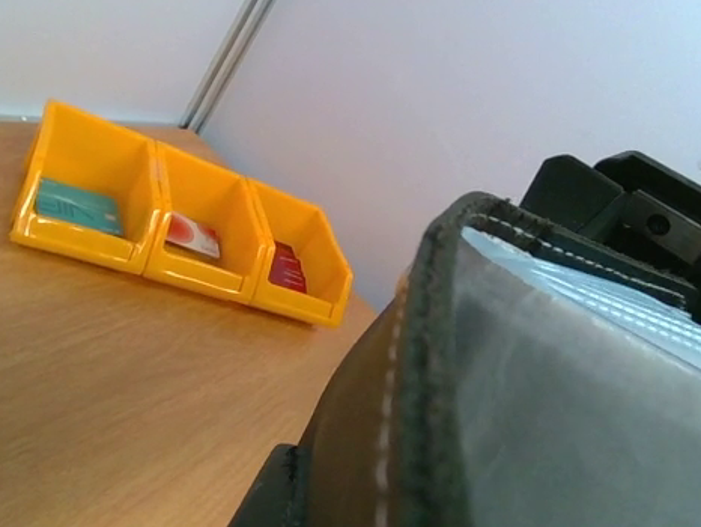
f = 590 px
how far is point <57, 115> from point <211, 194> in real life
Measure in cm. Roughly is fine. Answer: Taking depth into account, point <211, 194> and point <57, 115> are 19 centimetres apart.
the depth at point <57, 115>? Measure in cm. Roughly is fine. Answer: The z-distance from the camera to point <57, 115> is 59 centimetres.
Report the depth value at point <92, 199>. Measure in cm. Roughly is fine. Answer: The range from the camera to point <92, 199> is 61 centimetres.
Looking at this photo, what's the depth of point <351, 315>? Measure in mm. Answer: The estimated depth of point <351, 315> from the camera is 797 millimetres.
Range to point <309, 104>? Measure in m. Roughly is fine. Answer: Measured from the camera, point <309, 104> is 0.88 metres away.
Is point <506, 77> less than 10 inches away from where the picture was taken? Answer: No.
